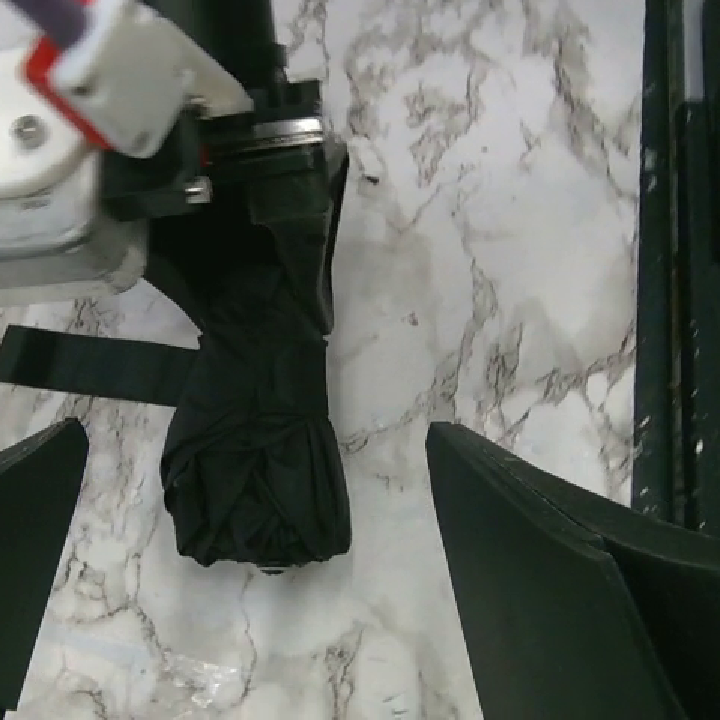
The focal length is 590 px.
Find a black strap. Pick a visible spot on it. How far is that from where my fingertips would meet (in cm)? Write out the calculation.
Where the fingertips would meet: at (259, 440), depth: about 14.9 cm
Black strap: at (128, 370), depth: about 28.7 cm
Forward = object depth - fingertip depth = 28.7 - 14.9 = 13.8 cm
Right of the fingertips: about -7.0 cm
Down from the fingertips: about -1.7 cm
Straight-line distance = sqrt(forward^2 + right^2 + down^2) = sqrt(13.8^2 + (-7.0)^2 + (-1.7)^2) = 15.6 cm
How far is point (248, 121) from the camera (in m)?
0.148
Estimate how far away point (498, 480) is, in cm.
10.4
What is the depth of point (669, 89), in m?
0.337
